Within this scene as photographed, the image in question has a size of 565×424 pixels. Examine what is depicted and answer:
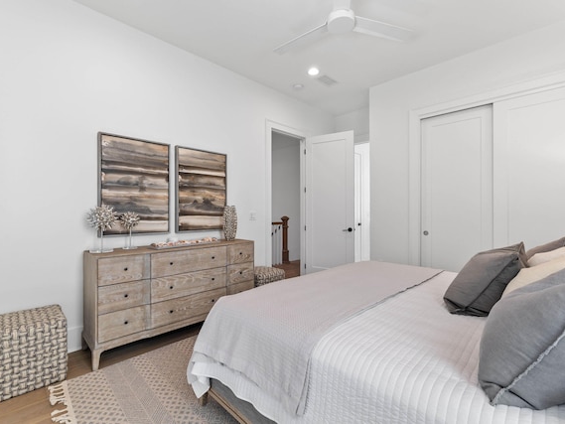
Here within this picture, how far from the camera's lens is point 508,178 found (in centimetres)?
291

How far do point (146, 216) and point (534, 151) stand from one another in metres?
3.69

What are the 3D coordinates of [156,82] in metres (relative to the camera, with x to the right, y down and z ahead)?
(-1.23, -1.26, 2.76)

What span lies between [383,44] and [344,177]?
167cm

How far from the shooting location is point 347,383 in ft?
3.23

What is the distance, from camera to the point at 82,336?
2285 mm

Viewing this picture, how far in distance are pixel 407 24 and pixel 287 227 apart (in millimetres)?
4539

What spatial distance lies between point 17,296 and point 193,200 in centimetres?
157

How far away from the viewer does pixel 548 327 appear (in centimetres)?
76

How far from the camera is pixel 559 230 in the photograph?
2.66m

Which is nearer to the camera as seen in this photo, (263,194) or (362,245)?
(263,194)

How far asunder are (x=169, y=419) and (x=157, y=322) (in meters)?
0.88

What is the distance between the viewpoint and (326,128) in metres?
4.88

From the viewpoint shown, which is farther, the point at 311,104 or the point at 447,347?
the point at 311,104

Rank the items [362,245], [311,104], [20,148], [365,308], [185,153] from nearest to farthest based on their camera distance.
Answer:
1. [365,308]
2. [20,148]
3. [185,153]
4. [311,104]
5. [362,245]

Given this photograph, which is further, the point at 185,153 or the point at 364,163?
the point at 364,163

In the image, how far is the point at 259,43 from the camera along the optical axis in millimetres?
2858

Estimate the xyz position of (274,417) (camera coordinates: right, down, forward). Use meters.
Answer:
(-0.03, 0.84, 1.17)

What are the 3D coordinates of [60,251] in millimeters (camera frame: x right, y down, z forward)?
(-1739, 309, 2185)

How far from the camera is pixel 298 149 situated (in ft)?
21.0

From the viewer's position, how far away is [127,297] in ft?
7.05

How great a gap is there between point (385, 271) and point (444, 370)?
1433 millimetres

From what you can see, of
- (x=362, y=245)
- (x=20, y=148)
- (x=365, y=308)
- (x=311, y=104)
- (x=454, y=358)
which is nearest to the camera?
(x=454, y=358)
